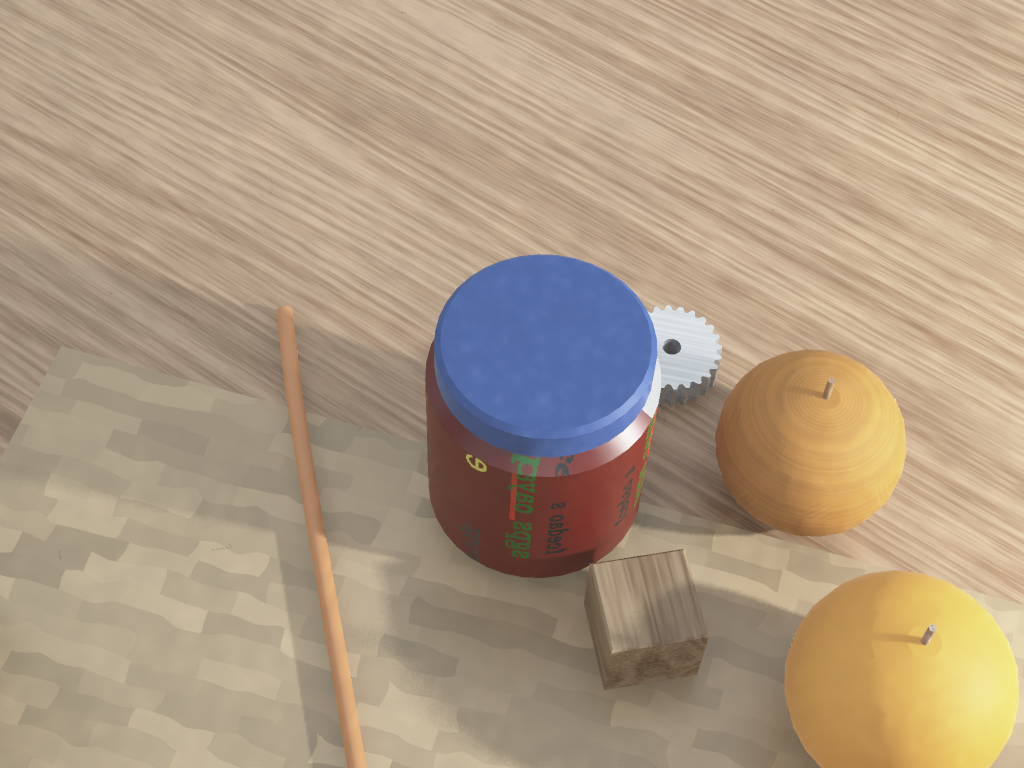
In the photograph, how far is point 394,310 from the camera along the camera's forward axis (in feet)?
2.134

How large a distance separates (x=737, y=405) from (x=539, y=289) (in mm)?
87

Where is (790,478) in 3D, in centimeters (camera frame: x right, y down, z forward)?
(9.4, 3.2, 55.8)

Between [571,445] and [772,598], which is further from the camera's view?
[772,598]

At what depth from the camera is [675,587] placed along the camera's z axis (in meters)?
0.552

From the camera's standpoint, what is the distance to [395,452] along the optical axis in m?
0.615

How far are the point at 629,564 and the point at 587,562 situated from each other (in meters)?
0.029

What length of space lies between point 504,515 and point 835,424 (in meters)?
0.115

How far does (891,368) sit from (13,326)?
0.340 m

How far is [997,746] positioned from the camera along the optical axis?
0.512 meters

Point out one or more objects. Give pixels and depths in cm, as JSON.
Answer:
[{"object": "gear", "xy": [685, 355], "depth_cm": 62.7}]

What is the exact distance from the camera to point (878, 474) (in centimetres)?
56.1

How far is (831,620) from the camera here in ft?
1.708

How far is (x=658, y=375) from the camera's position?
0.543 metres

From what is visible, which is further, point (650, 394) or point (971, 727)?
point (650, 394)

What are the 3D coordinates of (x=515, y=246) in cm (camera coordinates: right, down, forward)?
(0.1, -5.5, 66.9)

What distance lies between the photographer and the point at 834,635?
516mm

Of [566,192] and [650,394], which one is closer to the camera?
[650,394]
